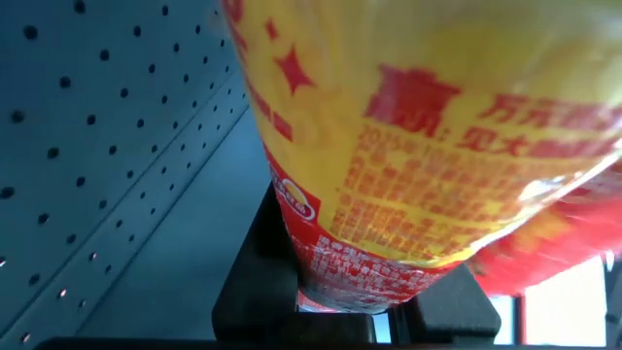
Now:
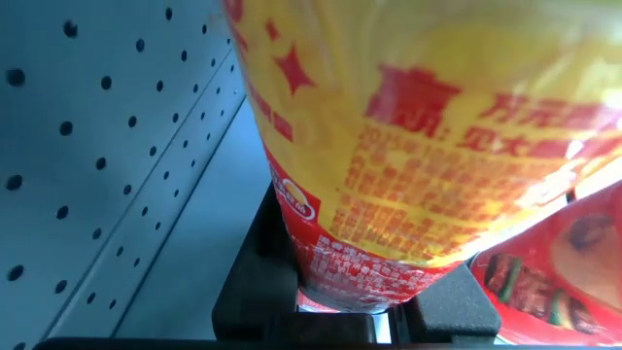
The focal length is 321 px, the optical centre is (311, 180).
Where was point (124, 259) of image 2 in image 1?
[144, 205]
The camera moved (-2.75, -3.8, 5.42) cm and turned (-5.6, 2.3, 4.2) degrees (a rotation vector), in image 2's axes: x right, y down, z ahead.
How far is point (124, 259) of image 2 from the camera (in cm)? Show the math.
In image 1: (144, 205)
Lens distortion: small
Without the rotation = (144, 205) rotated by (5.6, -2.3, -4.2) degrees = (129, 187)
Shift in y = 187 - 259 = -72 px
Pixels from centre = 187 - 180 = 7 px
Depth = (focal length · move down - pixels from centre · move ahead) / shift = (321 · (-3.8) - 7 · 5.42) / (-72) = (-1219.8 - 37.94) / (-72) = -1257.74 / (-72) = 17.5 cm
